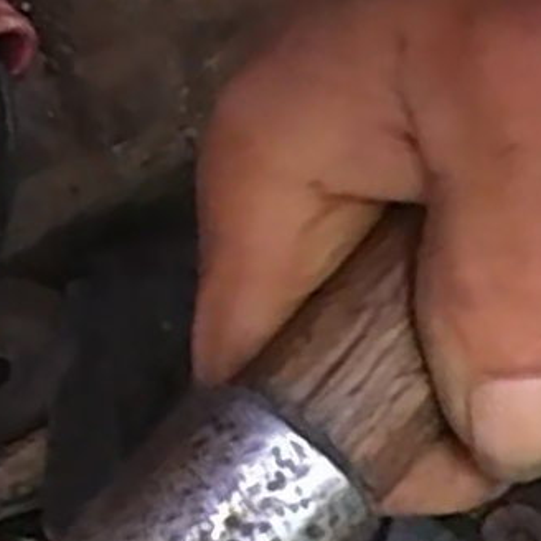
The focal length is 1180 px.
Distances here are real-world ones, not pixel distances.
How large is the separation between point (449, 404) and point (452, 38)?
0.186 ft

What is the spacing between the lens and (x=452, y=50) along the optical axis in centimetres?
18.1

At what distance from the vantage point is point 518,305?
0.176 m

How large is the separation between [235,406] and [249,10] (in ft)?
1.279

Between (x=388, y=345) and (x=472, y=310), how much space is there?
0.017 metres

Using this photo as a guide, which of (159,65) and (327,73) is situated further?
(159,65)

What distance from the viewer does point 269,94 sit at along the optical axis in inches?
7.40

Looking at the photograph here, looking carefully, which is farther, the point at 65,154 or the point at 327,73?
the point at 65,154

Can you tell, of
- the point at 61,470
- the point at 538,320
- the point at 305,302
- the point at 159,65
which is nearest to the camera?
the point at 538,320

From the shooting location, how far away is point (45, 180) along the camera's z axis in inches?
20.49

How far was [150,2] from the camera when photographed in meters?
0.538

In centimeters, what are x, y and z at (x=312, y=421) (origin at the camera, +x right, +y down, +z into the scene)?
(0.6, 2.3, 18.4)

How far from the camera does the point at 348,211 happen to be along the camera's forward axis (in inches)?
7.63

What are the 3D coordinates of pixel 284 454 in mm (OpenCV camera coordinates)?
(2, 28, 179)

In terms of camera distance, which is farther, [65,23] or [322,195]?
[65,23]

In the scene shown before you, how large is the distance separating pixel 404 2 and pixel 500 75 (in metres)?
0.021

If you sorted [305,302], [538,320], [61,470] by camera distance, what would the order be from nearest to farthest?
[538,320], [305,302], [61,470]

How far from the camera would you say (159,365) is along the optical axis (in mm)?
508

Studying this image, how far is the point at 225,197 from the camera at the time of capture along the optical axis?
0.194 meters

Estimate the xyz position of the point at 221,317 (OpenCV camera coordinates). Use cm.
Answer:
(-0.8, 0.8, 19.8)

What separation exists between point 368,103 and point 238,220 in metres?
0.028

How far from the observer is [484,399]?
0.184m
